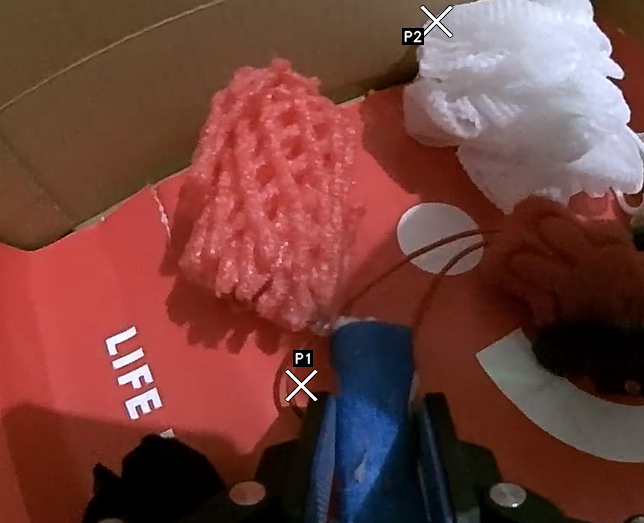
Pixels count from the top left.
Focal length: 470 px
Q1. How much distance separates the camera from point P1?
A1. 0.137 m

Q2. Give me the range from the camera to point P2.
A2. 0.150 m

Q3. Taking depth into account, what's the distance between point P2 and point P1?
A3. 0.134 m

